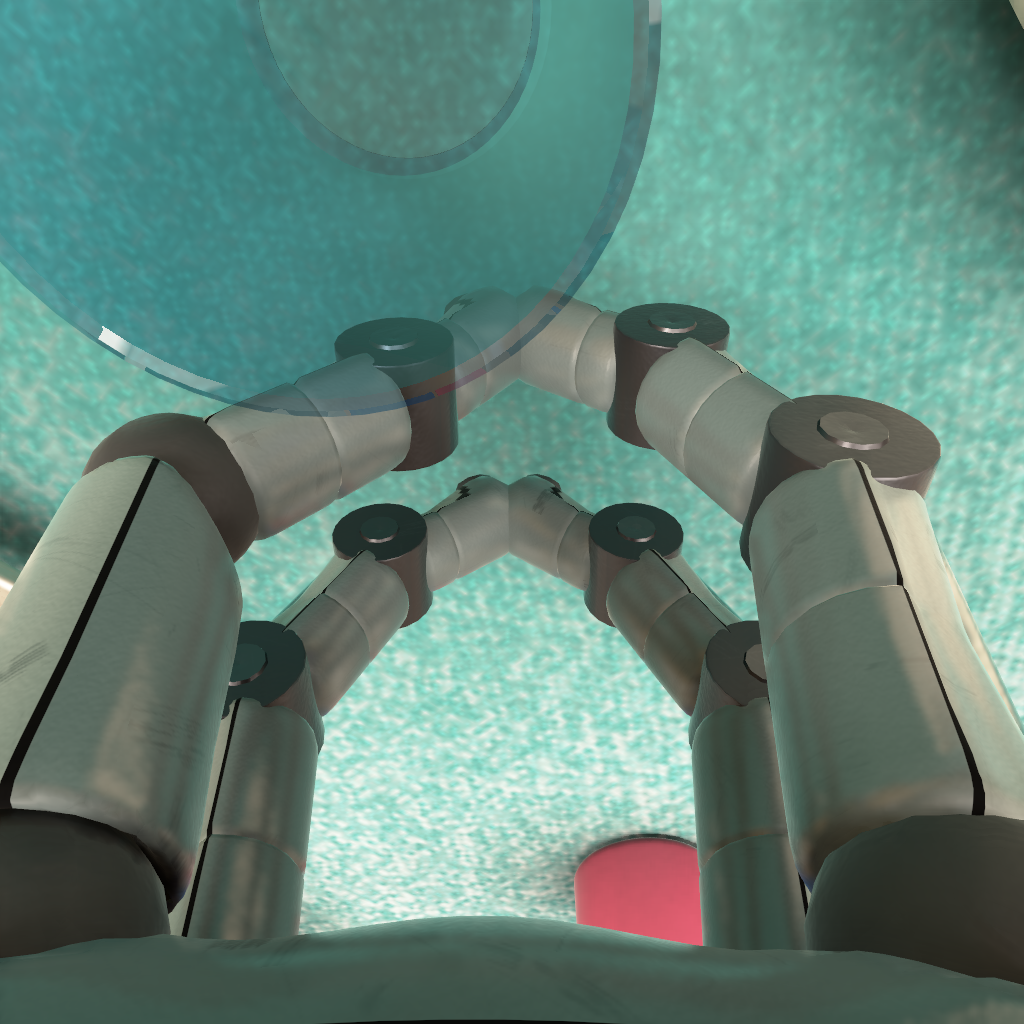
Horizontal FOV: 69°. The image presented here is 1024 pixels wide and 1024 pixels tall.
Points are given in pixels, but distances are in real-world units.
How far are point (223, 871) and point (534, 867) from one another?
0.226 m

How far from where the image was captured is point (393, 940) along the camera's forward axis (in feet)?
0.124

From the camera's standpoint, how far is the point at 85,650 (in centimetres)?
5.5

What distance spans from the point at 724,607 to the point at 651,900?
173 millimetres

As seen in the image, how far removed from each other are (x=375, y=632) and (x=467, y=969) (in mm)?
85

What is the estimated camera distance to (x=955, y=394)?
0.535 ft

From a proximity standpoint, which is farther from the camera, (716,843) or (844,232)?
(844,232)

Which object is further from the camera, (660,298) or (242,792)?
(660,298)

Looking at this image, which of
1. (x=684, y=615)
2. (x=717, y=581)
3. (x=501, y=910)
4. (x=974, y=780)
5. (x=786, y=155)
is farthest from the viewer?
(x=501, y=910)

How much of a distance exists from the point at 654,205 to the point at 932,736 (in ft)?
0.380

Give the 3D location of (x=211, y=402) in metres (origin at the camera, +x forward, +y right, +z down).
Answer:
(0.164, -0.066, -0.024)

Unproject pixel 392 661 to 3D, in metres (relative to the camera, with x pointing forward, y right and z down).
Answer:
(0.214, -0.034, 0.043)

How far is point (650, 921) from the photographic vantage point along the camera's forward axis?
0.241 metres

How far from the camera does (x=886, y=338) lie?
0.509 feet

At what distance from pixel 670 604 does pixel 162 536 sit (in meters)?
0.074

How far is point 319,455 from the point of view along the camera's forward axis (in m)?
0.088

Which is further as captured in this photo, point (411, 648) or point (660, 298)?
point (411, 648)

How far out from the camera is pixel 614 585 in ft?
0.402

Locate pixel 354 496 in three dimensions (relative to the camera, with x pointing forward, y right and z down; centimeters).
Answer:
(17.9, -3.8, -0.4)

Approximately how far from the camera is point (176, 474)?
2.92 inches

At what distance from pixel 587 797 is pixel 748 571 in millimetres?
107

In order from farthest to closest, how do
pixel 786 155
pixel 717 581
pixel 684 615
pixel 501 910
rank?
pixel 501 910 > pixel 717 581 > pixel 786 155 > pixel 684 615

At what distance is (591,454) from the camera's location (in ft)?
0.565
